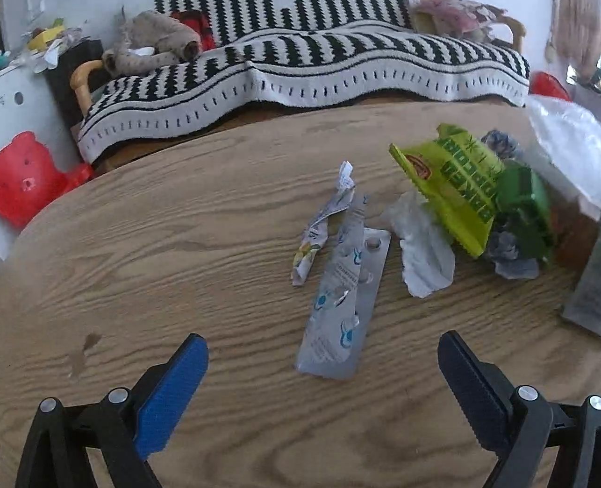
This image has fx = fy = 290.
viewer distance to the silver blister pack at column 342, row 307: 14.9cm
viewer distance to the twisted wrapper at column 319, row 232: 20.1cm
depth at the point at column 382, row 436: 10.9cm
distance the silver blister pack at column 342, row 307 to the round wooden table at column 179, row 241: 14.5cm
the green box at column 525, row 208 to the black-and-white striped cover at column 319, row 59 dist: 76.4cm
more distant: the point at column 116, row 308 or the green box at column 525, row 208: The point at column 116, row 308
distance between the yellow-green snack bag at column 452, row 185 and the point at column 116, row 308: 24.1cm
